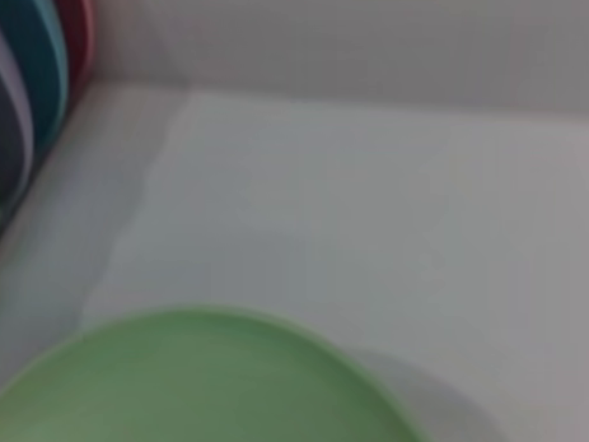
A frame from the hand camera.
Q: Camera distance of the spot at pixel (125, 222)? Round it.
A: 15 inches
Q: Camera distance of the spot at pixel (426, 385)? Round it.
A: 12 inches
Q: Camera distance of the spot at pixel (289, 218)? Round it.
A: 14 inches
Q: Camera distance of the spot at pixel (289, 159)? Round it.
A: 15 inches
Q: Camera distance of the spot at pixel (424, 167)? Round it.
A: 15 inches
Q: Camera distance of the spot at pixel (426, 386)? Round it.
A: 12 inches
